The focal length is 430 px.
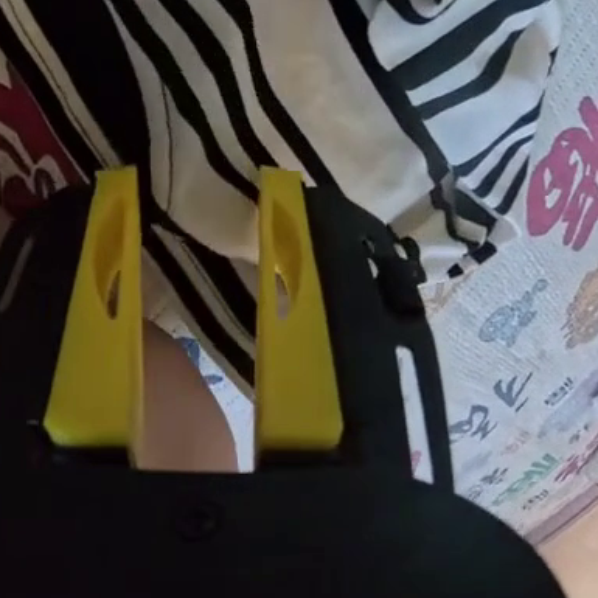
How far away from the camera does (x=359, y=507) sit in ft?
0.187

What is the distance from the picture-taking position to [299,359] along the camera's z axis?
0.250 feet

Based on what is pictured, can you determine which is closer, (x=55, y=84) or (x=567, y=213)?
(x=55, y=84)

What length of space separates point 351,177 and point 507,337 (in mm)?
231

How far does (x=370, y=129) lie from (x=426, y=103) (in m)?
0.025

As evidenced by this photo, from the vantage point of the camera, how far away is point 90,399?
6.4 cm

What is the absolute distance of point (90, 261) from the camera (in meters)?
0.080

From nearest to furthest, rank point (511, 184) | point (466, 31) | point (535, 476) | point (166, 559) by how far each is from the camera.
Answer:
point (166, 559)
point (466, 31)
point (511, 184)
point (535, 476)

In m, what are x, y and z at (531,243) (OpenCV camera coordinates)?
(0.157, -0.029, 0.277)

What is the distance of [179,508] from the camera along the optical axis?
0.173 ft

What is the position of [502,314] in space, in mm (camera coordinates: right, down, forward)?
(149, 17, 312)

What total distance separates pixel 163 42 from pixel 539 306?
328 mm

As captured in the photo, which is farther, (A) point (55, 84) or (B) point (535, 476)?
(B) point (535, 476)

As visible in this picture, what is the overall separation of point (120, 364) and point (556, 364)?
0.467 m

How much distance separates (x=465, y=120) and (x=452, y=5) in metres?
0.051

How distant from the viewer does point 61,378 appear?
65mm

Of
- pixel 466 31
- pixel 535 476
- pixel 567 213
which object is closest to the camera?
pixel 466 31

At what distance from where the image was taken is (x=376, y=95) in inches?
6.22

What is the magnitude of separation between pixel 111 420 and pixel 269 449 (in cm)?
2.5

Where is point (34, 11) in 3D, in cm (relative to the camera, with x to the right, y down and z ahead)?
(-8.8, -9.5, 10.6)

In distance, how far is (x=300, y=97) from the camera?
0.494 feet

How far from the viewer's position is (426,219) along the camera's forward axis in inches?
8.01

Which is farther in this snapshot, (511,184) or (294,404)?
(511,184)
